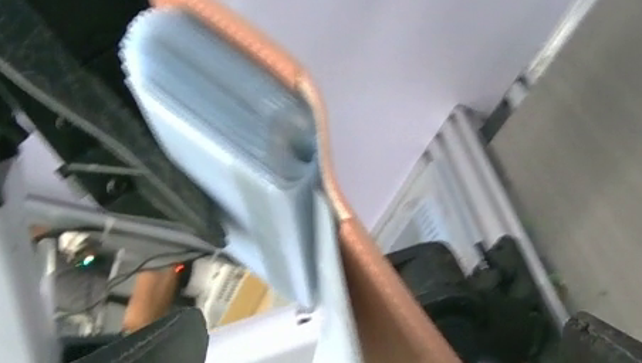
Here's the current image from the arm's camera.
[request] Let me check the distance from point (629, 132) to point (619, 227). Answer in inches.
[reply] ~3.1 in.
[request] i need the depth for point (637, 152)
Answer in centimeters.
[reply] ~46.7 cm.
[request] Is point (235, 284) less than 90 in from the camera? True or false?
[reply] True.
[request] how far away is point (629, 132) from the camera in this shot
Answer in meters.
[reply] ~0.479 m.
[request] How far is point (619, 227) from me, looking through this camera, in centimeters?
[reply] ~46.1 cm.
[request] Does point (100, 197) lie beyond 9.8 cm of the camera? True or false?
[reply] True.
